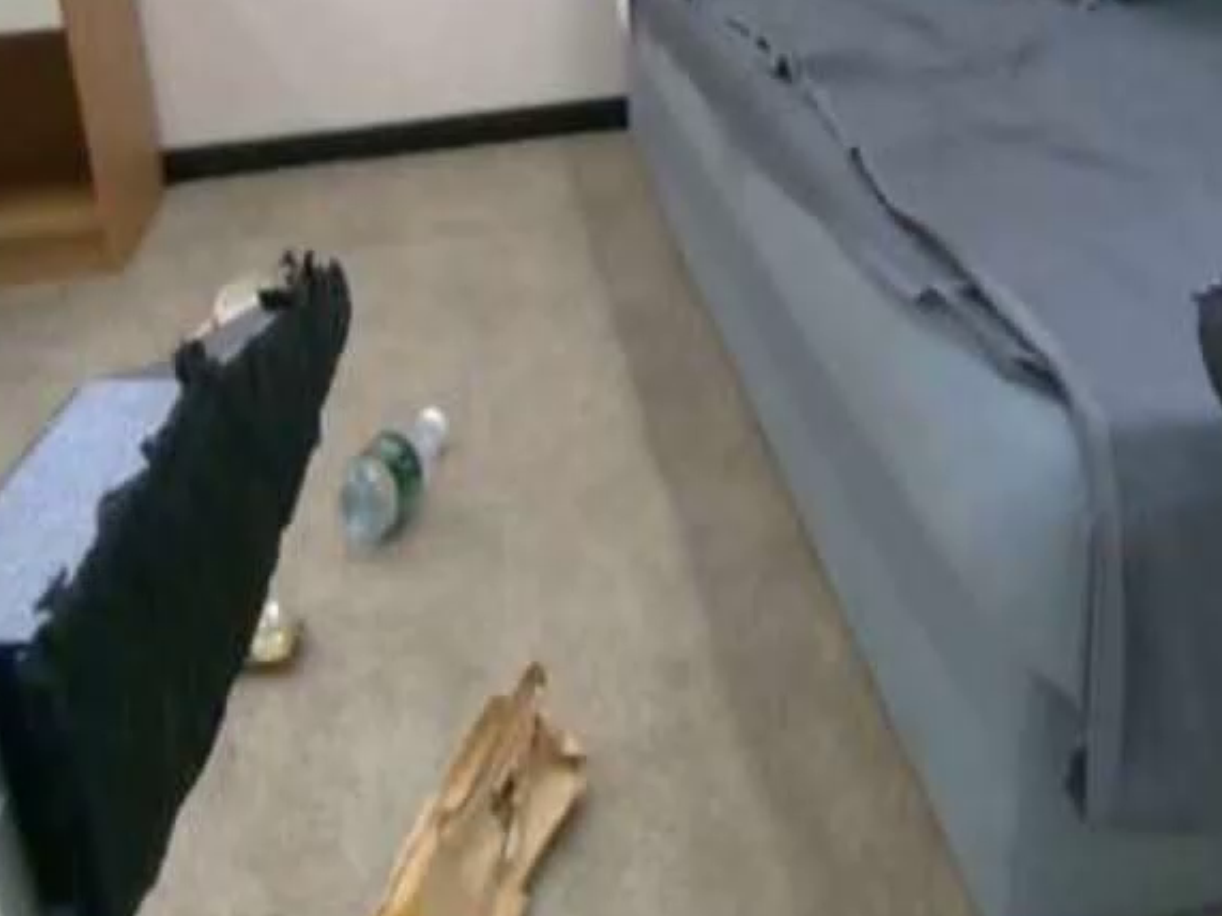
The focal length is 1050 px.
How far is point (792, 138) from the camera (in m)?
0.896
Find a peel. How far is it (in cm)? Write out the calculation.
Pixel: (489, 825)
Edge pixels: (427, 803), (546, 856)
Apparent span = √((546 − 427)² + (856 − 803)²) = 130 px
True span ≈ 8.6 cm
Depth = focal length × true span ÷ apparent span = 1050 × 8.6 ÷ 130 = 69.5 cm
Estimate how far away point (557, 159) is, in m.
1.845
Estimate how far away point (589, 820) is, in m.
0.757
